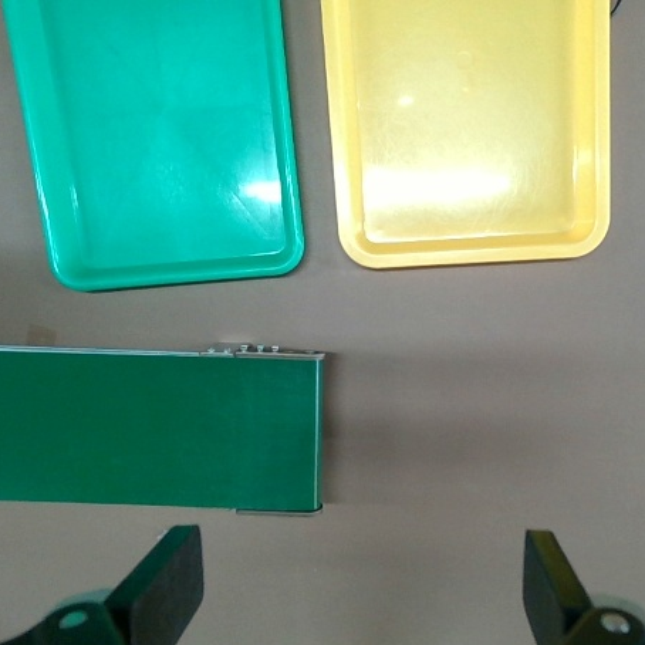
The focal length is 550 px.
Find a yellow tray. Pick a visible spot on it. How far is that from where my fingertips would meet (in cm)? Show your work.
Where the fingertips would meet: at (367, 543), depth ≈ 16.4 cm
Yellow tray: at (468, 105), depth ≈ 53.8 cm
Ahead = object depth − fingertip depth = 53.8 − 16.4 = 37.4 cm
Right of the fingertips ≈ 7.4 cm
Down from the fingertips ≈ -29.3 cm
Straight-line distance = √(ahead² + right² + down²) = √(37.4² + 7.4² + (-29.3)²) = 48.1 cm
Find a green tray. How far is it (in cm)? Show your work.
Position in the image: (155, 100)
Edge pixels: (30, 148), (290, 122)
Apparent span = √((290 − 30)² + (148 − 122)²) = 261 px
Physical span ≈ 25.0 cm
Depth = focal length × physical span / apparent span = 550 × 25.0 / 261 = 52.7 cm
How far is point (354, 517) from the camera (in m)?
0.601
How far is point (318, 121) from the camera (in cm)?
53.9
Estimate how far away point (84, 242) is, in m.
0.557
